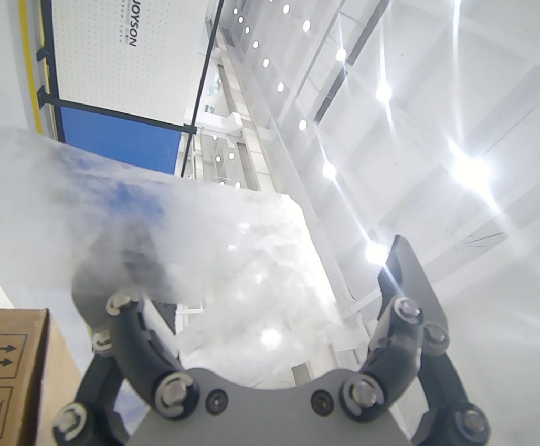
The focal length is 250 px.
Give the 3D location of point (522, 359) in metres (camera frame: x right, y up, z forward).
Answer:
(3.692, -1.993, 3.314)

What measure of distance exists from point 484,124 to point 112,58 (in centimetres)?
507.4

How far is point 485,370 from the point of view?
12.024ft

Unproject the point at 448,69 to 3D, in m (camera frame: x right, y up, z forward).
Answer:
(3.139, 2.718, 4.229)

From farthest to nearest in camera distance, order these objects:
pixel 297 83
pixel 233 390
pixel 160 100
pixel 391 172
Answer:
pixel 297 83 > pixel 391 172 > pixel 160 100 > pixel 233 390

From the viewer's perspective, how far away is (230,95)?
8.768m

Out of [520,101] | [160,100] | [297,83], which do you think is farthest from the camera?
[297,83]

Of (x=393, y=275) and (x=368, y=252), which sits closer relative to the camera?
(x=393, y=275)

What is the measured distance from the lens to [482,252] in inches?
153.95

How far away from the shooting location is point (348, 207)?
5536 mm

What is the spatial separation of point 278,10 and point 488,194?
26.421ft

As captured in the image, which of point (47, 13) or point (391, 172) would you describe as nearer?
point (47, 13)

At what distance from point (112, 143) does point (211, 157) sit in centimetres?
713.1

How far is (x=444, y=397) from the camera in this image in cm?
6.7

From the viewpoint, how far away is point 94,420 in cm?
6.4

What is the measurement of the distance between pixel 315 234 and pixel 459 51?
14.173 feet

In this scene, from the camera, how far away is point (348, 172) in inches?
227.69

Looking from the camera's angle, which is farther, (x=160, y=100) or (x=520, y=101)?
(x=520, y=101)

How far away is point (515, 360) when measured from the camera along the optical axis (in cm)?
338.1

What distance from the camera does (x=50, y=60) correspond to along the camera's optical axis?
1622 millimetres

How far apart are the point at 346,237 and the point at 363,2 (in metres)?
5.263

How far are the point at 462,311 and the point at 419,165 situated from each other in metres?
2.639

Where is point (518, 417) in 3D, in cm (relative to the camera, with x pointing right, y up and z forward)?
(369.9, -290.8, 324.6)
